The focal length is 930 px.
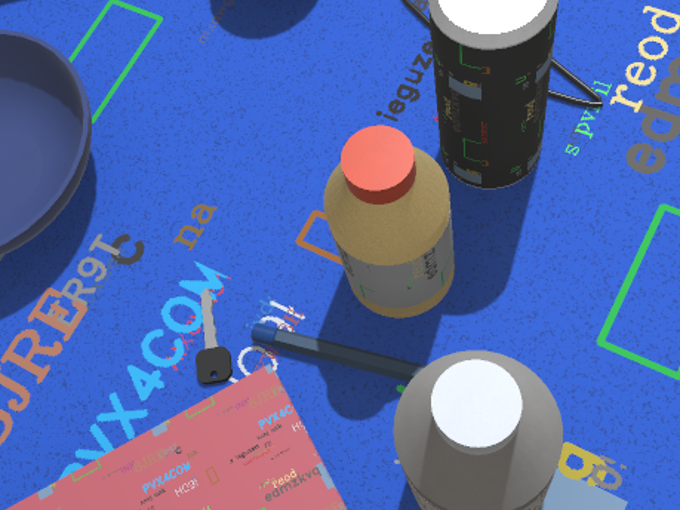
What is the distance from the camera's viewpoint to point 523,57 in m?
0.390

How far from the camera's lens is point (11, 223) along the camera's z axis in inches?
20.80

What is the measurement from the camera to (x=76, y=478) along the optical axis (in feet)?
1.492

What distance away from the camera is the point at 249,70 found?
0.551 meters

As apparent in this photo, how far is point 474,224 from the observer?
493 mm
